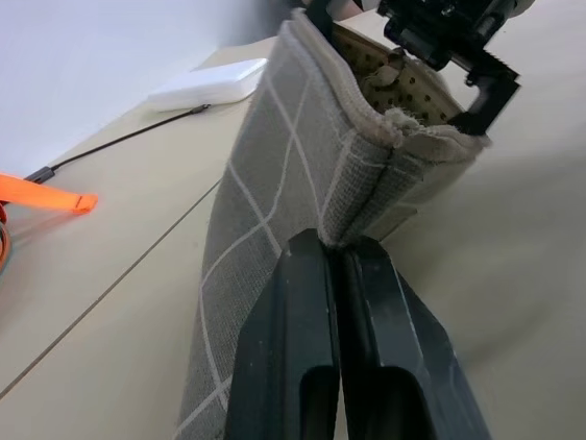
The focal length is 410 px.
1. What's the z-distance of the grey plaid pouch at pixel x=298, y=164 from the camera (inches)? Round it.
approximately 5 inches
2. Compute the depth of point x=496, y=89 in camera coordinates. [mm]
approximately 161 millimetres
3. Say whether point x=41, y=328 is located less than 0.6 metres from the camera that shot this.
yes
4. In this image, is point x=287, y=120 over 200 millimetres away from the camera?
no
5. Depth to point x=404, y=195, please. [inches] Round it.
approximately 3 inches
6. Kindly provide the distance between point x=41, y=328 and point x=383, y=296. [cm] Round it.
approximately 25 centimetres
